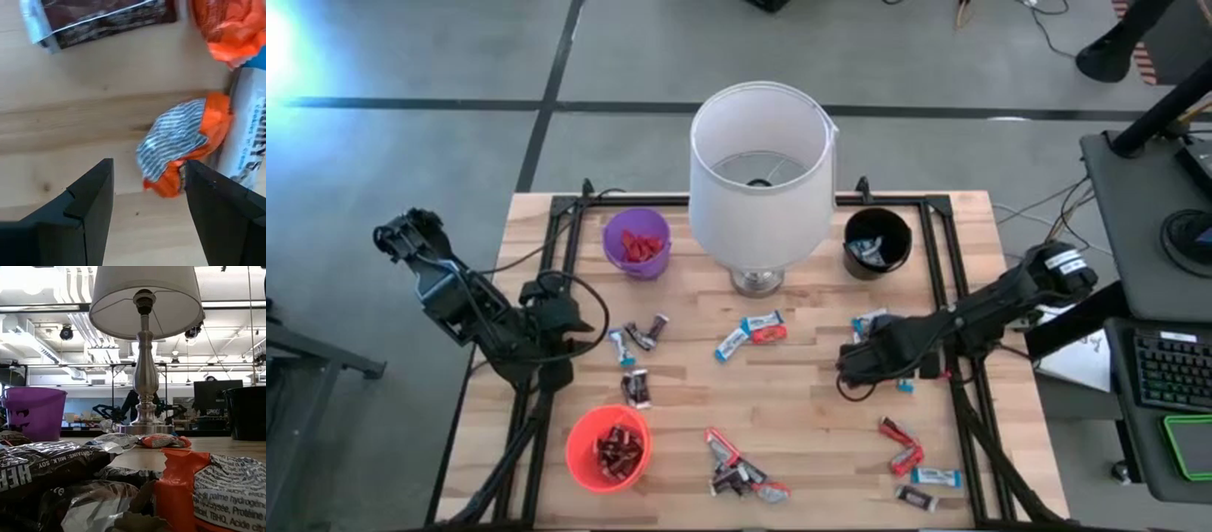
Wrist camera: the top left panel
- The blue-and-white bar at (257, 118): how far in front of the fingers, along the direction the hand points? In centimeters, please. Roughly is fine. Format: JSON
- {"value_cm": 3}
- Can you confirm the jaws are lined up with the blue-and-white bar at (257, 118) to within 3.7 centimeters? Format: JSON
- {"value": false}
